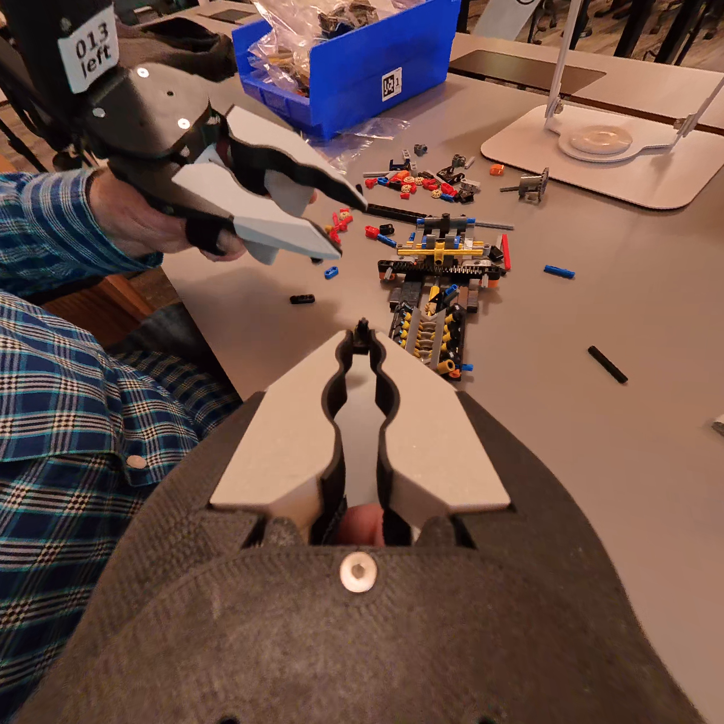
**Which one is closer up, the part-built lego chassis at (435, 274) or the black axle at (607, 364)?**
The black axle is closer to the camera.

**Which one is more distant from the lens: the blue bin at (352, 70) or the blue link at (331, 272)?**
It would be the blue bin.

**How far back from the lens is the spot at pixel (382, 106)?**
Looks like 19 inches.

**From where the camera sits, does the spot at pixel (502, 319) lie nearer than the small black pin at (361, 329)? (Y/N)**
N

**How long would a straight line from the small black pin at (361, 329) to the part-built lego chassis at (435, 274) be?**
Estimated: 6 inches.

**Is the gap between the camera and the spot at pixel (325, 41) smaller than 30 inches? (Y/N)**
Y

